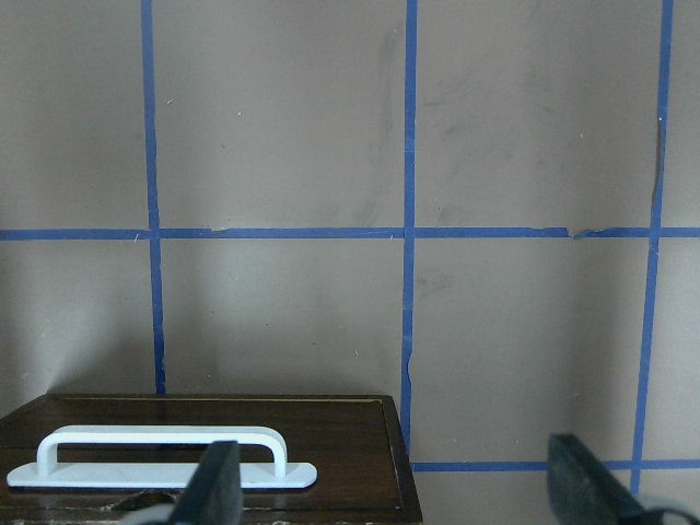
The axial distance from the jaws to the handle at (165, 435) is 18.5 centimetres.
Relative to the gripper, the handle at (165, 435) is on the left.
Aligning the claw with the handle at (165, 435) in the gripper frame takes 14.2 centimetres left and 7.9 centimetres down.
